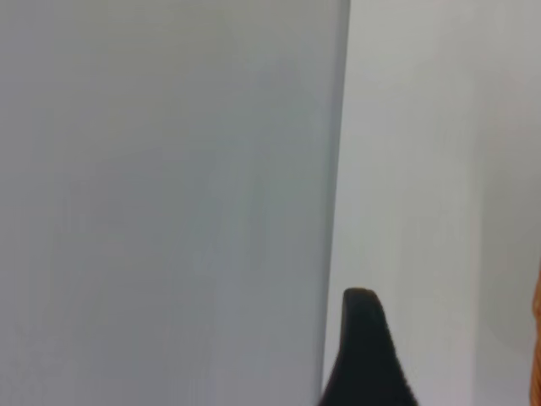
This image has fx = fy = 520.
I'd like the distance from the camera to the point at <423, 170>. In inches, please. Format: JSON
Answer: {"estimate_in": 20.2}
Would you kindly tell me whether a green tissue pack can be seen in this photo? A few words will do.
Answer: No, there isn't one.
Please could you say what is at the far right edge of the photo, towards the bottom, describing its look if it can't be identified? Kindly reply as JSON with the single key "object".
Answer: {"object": "orange-brown object with a bumpy edge, only partly in view"}
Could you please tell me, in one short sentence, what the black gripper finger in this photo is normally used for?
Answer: It is normally used for grasping and holding objects.
